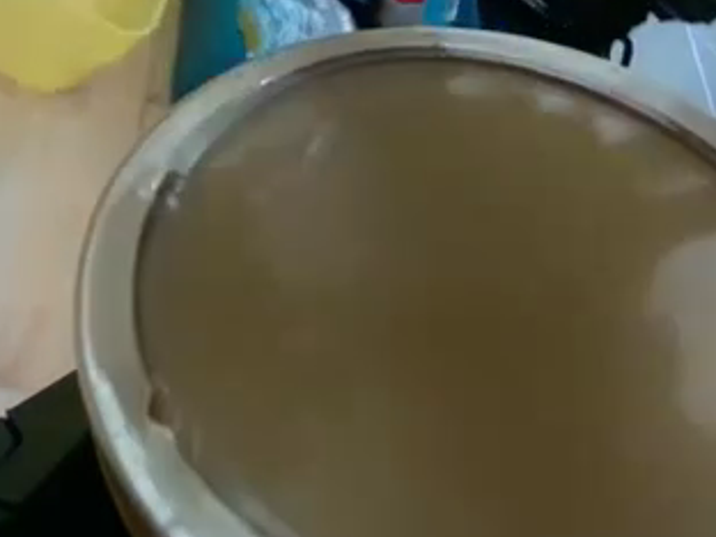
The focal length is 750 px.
[request] Tell me the distance from the camera to the spot at pixel (58, 196). Tell me briefly.
[reply] Depth: 304 millimeters.
[request] How far into the scene is the spot at pixel (567, 12), counting from the camera? Tell me briefly.
[reply] 710 millimeters.
[request] I'm trying to tell which is farther from the camera, the spot at pixel (446, 141) or the spot at pixel (40, 242). Tell me briefly.
[reply] Looks like the spot at pixel (40, 242).
[request] Camera distance of the spot at pixel (480, 10)? Tell me briefly.
[reply] Around 656 millimeters.
